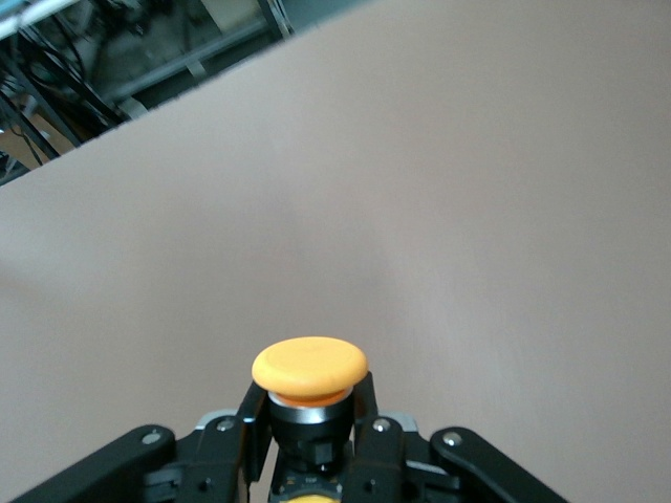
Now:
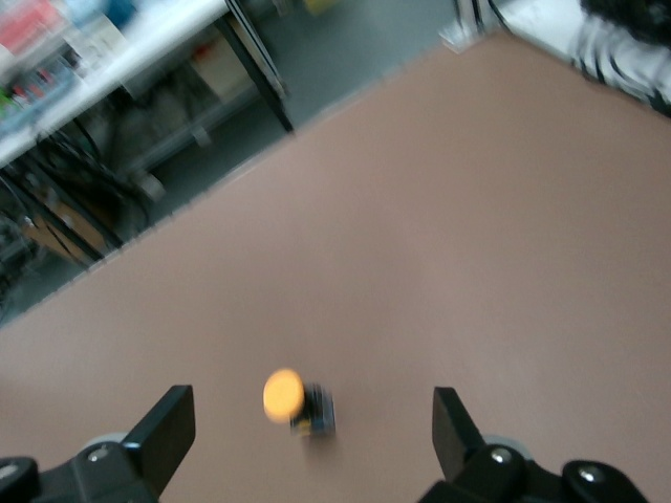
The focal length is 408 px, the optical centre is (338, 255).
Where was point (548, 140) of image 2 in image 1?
[593, 35]
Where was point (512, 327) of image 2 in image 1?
[543, 195]
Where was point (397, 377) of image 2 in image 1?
[421, 238]
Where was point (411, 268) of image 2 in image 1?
[440, 144]
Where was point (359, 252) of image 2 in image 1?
[385, 129]
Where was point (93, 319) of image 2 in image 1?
[87, 189]
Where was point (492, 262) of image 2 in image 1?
[526, 139]
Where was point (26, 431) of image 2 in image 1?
[8, 289]
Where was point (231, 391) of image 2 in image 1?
[239, 251]
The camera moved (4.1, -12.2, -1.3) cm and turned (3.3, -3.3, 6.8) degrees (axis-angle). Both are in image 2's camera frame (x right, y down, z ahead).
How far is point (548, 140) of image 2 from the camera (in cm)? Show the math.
Same point in image 1: (593, 35)
Lens distortion: small
With the camera's turn undone = (593, 35) rotated by (-3.3, 3.3, -6.8) degrees = (591, 27)
Shift in y = 27 − 140 = -113 px
Pixels from centre = 27 − 255 = -228 px
Depth = (focal length × move down − pixels from centre × move ahead) / shift = (408 × (-12.2) − (-228) × (-1.3)) / (-113) = (-4977.6 − 296.4) / (-113) = -5274 / (-113) = 46.7 cm
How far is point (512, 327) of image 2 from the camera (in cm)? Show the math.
Same point in image 1: (543, 195)
Lens distortion: small
With the camera's turn undone = (543, 195) rotated by (-3.3, 3.3, -6.8) degrees = (564, 192)
Shift in y = 192 − 327 = -135 px
Pixels from centre = 192 − 255 = -63 px
Depth = (focal length × move down − pixels from centre × move ahead) / shift = (408 × (-12.2) − (-63) × (-1.3)) / (-135) = (-4977.6 − 81.9) / (-135) = -5059.5 / (-135) = 37.5 cm
